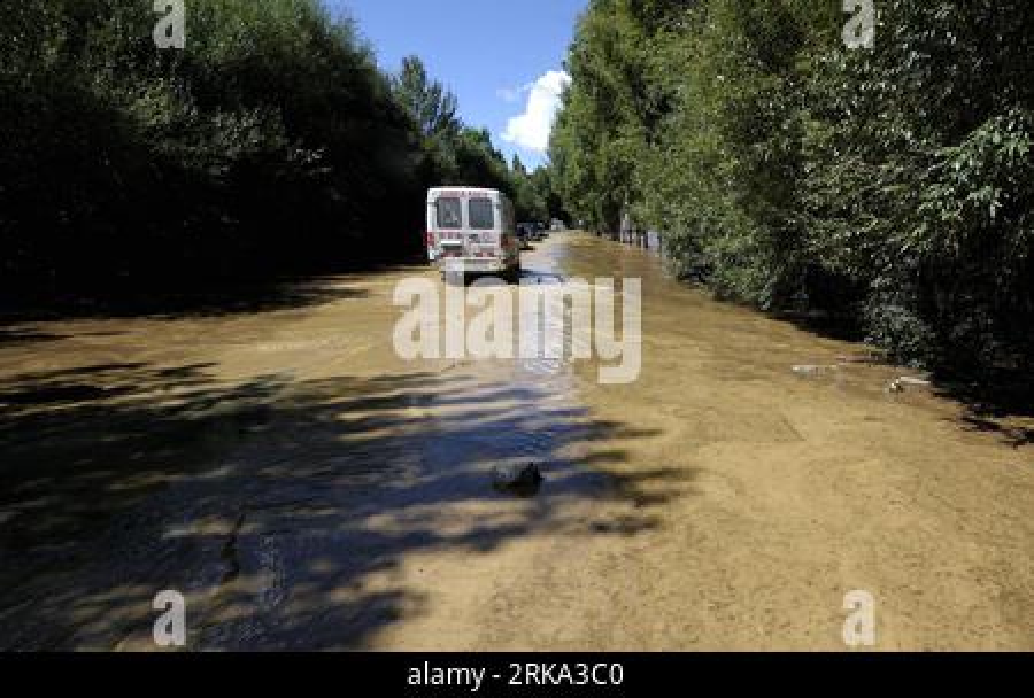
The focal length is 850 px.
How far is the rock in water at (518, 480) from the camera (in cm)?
589.8
